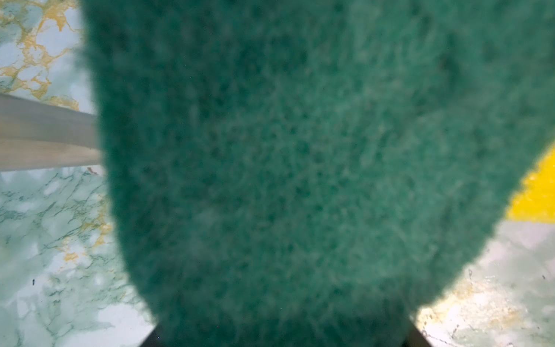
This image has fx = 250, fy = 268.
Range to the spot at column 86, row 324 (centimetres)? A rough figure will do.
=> Approx. 23 centimetres.
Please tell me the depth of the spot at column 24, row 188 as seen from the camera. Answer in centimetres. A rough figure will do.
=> Approx. 24 centimetres.
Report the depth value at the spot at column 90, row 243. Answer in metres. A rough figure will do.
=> Approx. 0.23 metres.
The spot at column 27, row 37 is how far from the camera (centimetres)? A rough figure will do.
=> Approx. 23 centimetres.
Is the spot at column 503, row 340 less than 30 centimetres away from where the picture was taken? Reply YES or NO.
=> YES.
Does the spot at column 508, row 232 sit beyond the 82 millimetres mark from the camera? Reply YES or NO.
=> YES.
